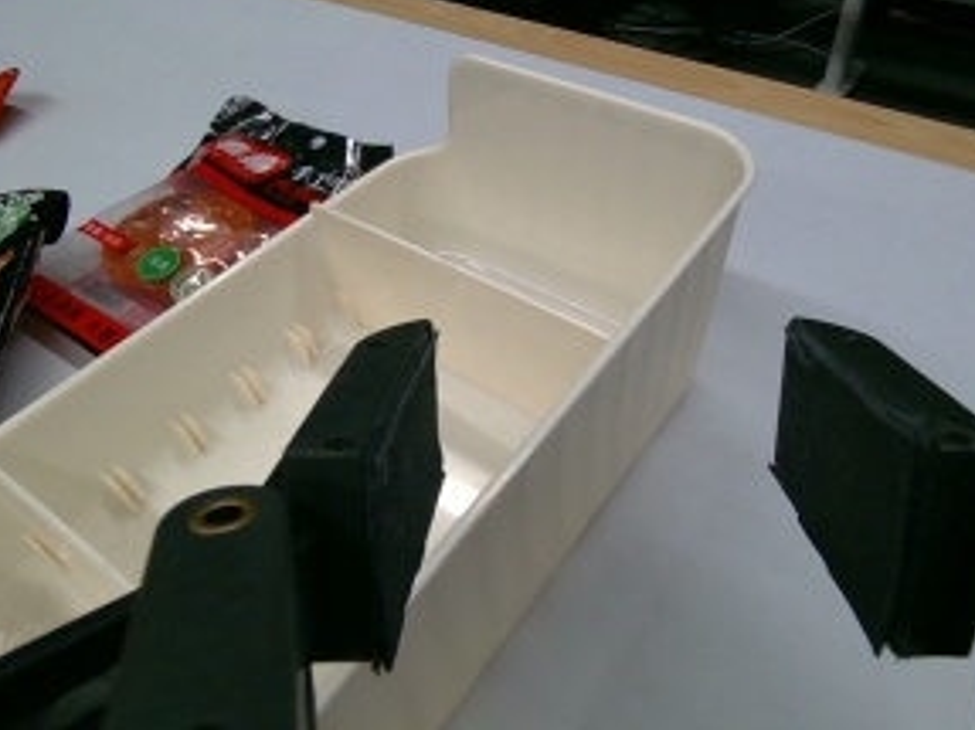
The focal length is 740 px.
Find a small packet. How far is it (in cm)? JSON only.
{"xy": [270, 164], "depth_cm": 35.9}
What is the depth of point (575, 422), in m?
0.162
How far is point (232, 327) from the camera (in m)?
0.248
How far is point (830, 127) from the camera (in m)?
0.422
